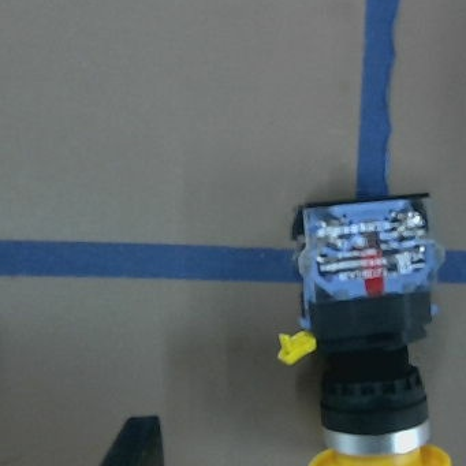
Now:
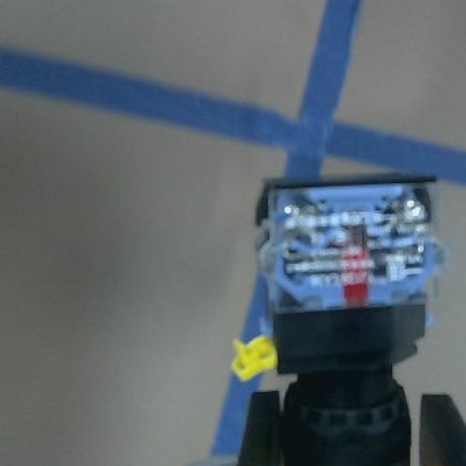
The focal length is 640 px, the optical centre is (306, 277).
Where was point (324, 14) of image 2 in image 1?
[359, 160]
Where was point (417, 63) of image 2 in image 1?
[450, 184]
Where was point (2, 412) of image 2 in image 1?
out of view
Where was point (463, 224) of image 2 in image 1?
out of view
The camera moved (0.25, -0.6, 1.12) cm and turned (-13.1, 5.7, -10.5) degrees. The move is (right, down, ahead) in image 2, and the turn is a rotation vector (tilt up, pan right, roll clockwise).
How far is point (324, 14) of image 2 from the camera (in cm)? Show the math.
In image 1: (359, 160)
Lens distortion: small
Corrected for the turn = (359, 160) rotated by (13.1, -5.7, 10.5) degrees = (333, 8)
Parallax in x = 333 − 324 = 9 px, too small to triangulate
Depth ≈ 16.3 cm
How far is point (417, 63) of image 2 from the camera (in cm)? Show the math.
In image 1: (450, 184)
Lens distortion: small
Corrected for the turn = (450, 184) rotated by (13.1, -5.7, 10.5) degrees = (419, 55)
Parallax in y = 55 − 63 = -8 px, too small to triangulate
Depth ≈ 17.2 cm
